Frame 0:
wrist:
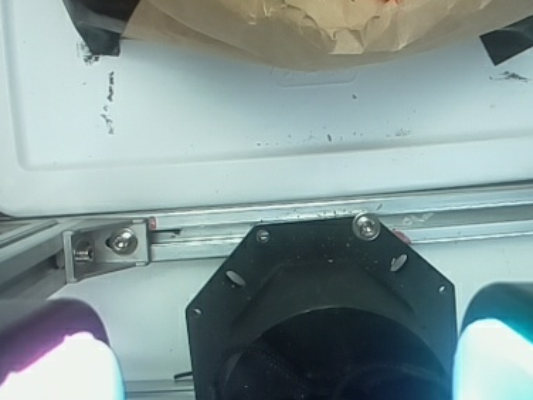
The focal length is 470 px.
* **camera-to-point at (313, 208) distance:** 28.2 cm
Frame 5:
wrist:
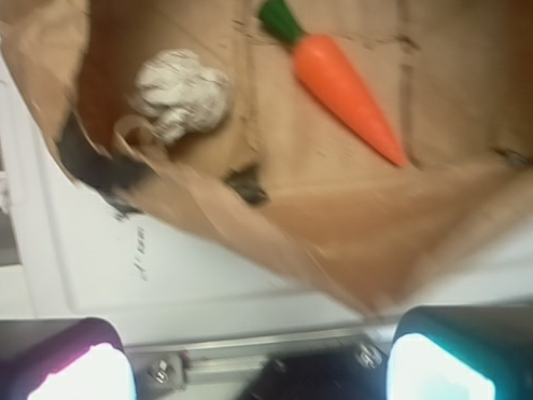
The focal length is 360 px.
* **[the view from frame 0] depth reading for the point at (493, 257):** 28.6 cm
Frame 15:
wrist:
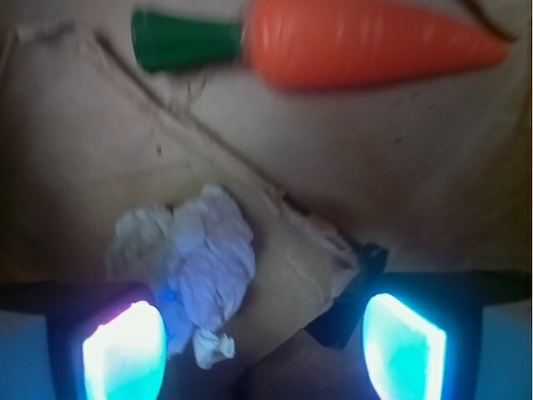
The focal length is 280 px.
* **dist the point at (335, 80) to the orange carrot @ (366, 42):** 1.4 cm
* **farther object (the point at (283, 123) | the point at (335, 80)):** The point at (283, 123)
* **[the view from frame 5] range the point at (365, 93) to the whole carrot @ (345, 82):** 1.4 cm
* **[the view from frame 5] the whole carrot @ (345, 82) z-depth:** 21.4 cm
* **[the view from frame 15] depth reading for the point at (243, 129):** 11.2 cm
